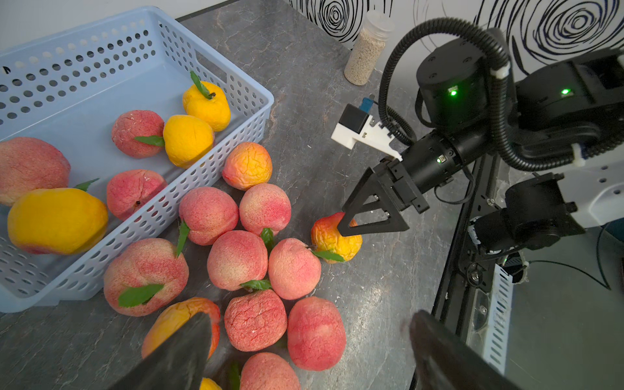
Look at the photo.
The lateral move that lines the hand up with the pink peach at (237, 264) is 7.8 centimeters left.
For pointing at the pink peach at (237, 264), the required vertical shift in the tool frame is down.
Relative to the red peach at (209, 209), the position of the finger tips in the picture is lower.
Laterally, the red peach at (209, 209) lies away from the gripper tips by 11.9 centimeters left.
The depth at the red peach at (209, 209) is 25.7 centimeters.
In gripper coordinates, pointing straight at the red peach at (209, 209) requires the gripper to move down.
